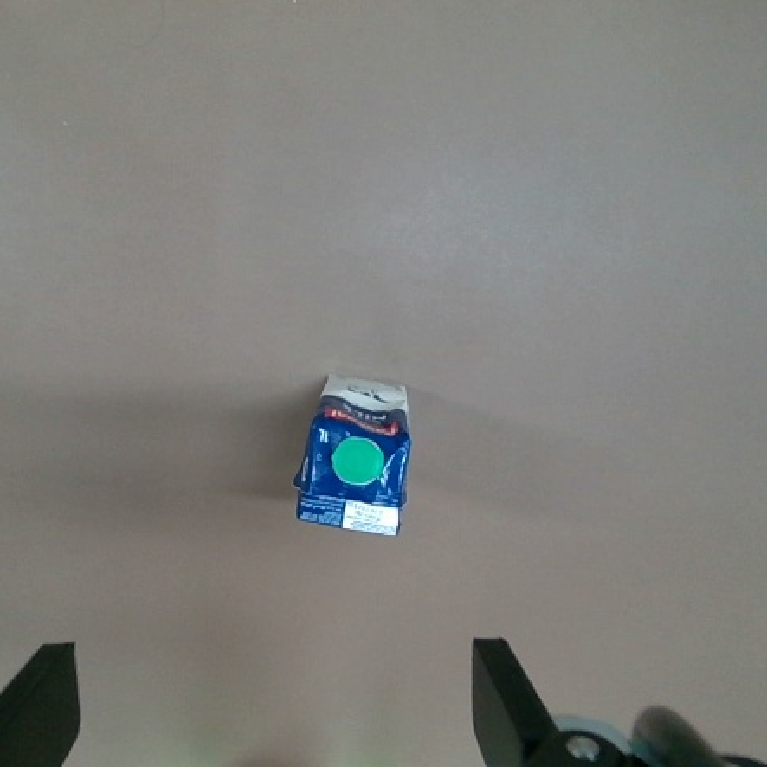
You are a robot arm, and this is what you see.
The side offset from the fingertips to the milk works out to 1.5 inches to the right.
